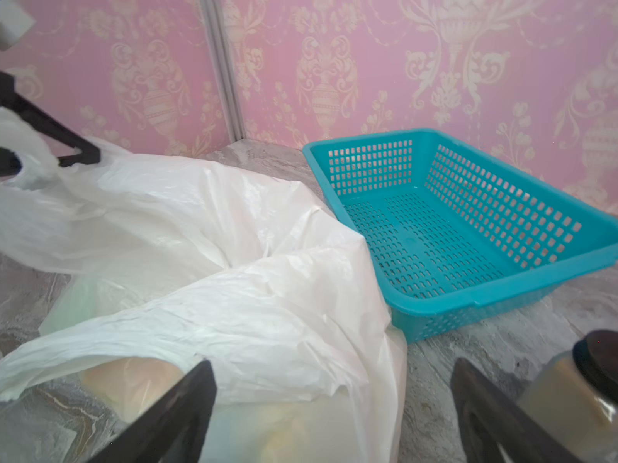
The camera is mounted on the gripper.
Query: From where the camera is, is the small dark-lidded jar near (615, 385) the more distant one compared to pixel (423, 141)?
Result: No
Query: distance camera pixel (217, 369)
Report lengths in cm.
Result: 13.5 cm
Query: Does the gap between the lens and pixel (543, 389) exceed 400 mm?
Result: No
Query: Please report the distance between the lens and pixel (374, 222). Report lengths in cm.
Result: 43.2 cm
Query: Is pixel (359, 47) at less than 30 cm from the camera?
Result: No
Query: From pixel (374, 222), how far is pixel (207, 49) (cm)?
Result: 65.8 cm
